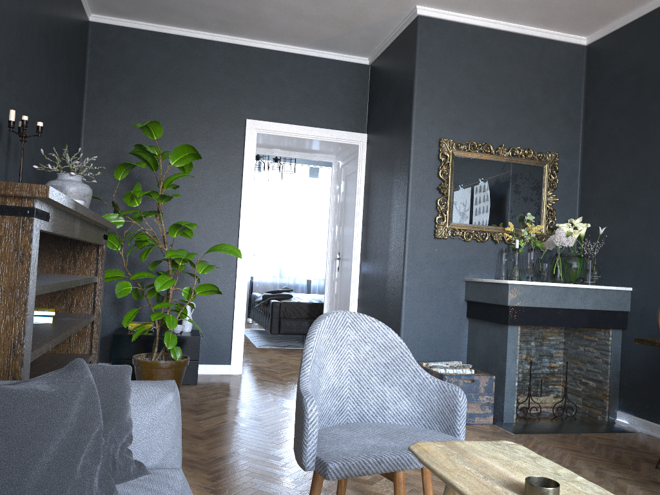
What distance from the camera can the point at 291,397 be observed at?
169 inches

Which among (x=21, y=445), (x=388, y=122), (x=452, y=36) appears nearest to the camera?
(x=21, y=445)

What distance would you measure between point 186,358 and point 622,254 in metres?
3.24

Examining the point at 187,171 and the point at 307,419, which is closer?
the point at 307,419

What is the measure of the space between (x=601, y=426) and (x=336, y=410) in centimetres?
269

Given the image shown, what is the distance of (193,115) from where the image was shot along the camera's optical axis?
5025 mm

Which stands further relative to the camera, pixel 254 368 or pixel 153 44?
pixel 254 368

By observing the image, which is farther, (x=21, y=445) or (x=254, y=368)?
(x=254, y=368)

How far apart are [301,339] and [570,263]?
428 cm

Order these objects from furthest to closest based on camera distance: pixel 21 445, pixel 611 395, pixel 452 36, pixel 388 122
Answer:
1. pixel 388 122
2. pixel 452 36
3. pixel 611 395
4. pixel 21 445

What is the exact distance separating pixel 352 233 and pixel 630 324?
2.63 m

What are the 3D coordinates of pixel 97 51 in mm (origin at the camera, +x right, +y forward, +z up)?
(-1964, 4831, 1736)

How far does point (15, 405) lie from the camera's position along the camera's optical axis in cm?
108

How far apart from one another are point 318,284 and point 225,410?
244 inches

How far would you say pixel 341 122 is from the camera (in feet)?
17.6

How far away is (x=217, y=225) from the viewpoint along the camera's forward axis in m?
5.07

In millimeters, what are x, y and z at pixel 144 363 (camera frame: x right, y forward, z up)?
(-1213, 3742, -702)

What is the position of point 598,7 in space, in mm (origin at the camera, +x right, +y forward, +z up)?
(1960, 4173, 1820)

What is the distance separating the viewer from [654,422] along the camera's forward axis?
150 inches

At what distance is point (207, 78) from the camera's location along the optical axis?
506cm

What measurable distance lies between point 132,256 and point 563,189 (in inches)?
143

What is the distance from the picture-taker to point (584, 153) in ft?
15.3

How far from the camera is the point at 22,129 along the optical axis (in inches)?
104
